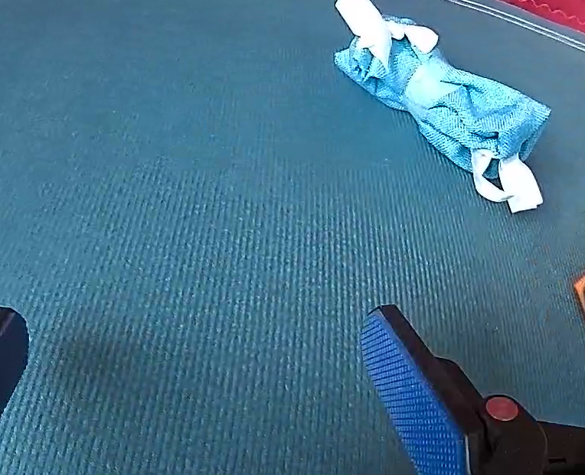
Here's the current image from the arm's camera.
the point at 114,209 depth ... 6 inches.
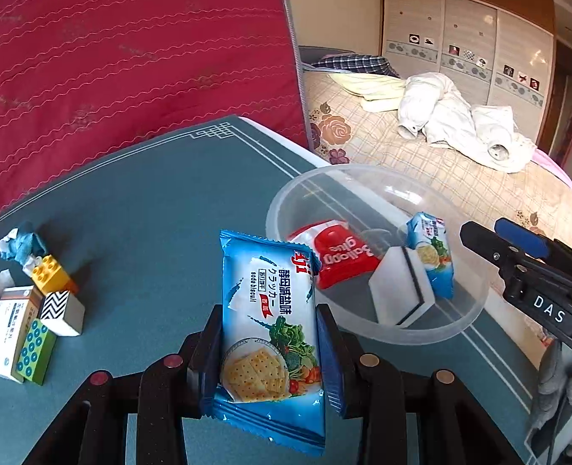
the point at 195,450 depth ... 5 inches.
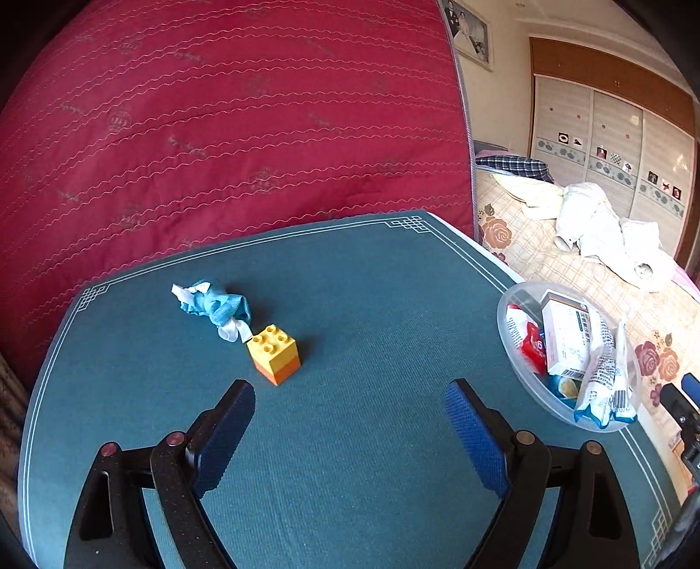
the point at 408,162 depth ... 24 inches.
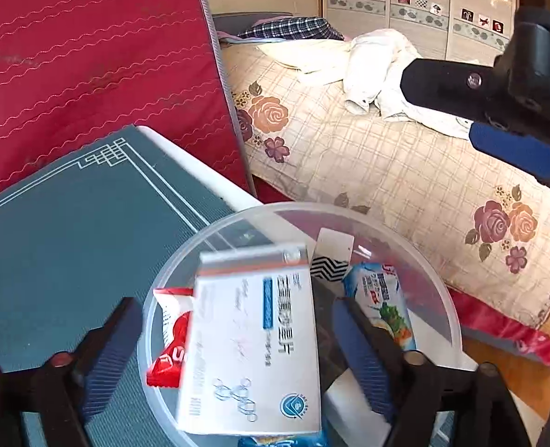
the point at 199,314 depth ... 5 inches.
